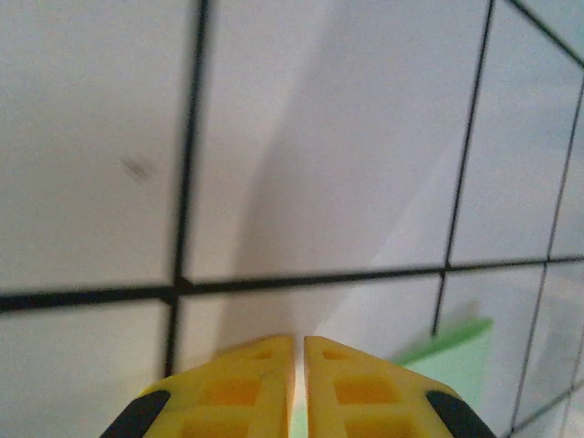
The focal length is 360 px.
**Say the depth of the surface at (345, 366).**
The distance from the camera to the surface at (345, 366) is 7.2 centimeters.

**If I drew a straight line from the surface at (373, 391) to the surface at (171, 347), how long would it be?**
Taking depth into account, the surface at (373, 391) and the surface at (171, 347) are 4.2 centimeters apart.

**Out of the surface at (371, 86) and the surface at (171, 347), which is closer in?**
Checking the surface at (371, 86) against the surface at (171, 347), the one with less depth is the surface at (171, 347).

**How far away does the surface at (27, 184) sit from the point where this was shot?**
The camera sees the surface at (27, 184) at a depth of 5.7 centimeters.

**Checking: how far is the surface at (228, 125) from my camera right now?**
Along the camera's viewing axis, the surface at (228, 125) is 7.5 centimeters out.

